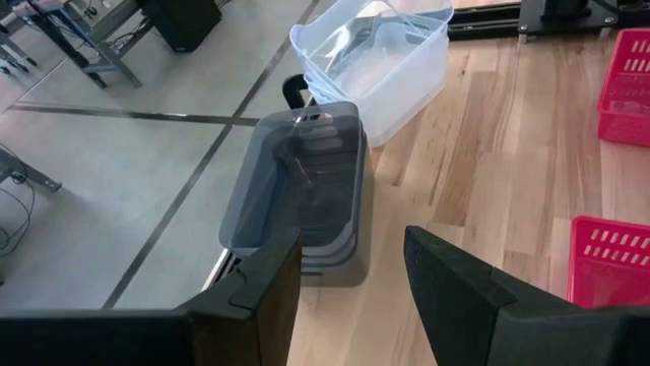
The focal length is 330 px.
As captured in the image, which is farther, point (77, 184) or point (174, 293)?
point (77, 184)

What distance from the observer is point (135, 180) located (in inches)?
85.26

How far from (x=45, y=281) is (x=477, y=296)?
252.4cm

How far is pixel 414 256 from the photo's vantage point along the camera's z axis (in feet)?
0.311

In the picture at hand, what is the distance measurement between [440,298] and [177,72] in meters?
3.311

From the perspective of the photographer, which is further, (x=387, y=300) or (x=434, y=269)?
(x=387, y=300)

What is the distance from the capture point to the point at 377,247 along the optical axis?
0.417 meters

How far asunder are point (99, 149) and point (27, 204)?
622 millimetres

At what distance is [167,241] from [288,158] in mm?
1542

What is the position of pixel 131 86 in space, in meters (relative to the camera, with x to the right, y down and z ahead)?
(-1.837, -0.925, 3.055)

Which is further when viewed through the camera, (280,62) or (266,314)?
(280,62)

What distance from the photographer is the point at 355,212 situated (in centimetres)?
33.6

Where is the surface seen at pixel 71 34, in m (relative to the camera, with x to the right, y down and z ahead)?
(-2.541, -1.505, 3.228)

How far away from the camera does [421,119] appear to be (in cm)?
51.8

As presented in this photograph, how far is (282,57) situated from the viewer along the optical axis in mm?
2468

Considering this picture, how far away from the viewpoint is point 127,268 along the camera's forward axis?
1731mm

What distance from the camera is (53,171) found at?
2606 mm
